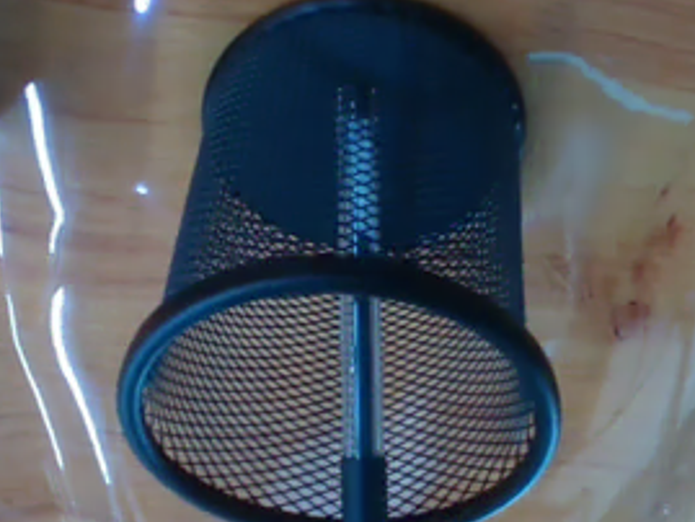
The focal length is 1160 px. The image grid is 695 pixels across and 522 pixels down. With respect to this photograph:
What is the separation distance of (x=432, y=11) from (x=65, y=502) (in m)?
0.25

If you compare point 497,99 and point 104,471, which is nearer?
point 497,99

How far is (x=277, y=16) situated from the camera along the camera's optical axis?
26.8cm

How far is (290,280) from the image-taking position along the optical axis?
0.655 feet

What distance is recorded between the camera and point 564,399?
36.2 cm

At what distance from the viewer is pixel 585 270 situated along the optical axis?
0.32 metres

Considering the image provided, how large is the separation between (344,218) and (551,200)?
4.14 inches

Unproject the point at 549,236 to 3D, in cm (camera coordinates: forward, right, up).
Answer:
(31.3, 5.4, 0.7)

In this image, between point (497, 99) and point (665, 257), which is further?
point (665, 257)

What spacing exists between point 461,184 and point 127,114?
0.10m

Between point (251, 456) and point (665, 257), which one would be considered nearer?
point (251, 456)

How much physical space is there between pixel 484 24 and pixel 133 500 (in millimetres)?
239

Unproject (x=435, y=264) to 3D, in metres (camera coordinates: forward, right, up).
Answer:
(0.210, 0.016, -0.001)

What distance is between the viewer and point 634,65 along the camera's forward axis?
0.894ft

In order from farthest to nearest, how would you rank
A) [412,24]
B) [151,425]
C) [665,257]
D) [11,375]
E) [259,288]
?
[11,375]
[665,257]
[412,24]
[151,425]
[259,288]

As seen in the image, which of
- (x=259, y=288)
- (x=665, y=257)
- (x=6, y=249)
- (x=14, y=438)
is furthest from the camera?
(x=14, y=438)

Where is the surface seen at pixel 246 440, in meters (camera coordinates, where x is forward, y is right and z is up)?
(0.254, -0.022, -0.039)

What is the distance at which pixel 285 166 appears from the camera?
231 mm

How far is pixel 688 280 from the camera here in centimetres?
32.0

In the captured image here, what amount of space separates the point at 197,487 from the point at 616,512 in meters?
0.20

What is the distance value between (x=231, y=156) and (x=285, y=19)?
0.04 meters

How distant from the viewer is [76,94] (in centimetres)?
29.4

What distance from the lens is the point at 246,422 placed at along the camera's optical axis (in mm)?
253
